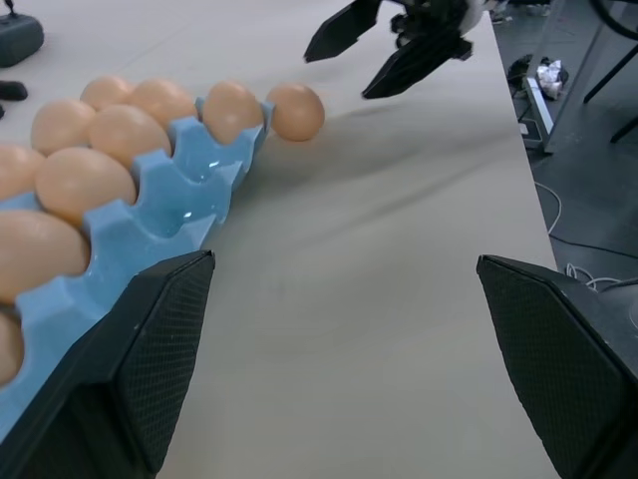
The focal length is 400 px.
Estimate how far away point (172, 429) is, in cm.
7.5
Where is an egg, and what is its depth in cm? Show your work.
Pixel: (231, 110)
Opposite edges: (214, 85), (241, 129)
Size in pixels = √((241 - 214)² + (129 - 85)²) = 52 px
Real size ≈ 3.5 cm
Depth = focal length · real size / size in pixels = 400 · 3.5 / 52 = 26.9 cm
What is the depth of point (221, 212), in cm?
21.5
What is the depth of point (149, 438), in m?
0.064
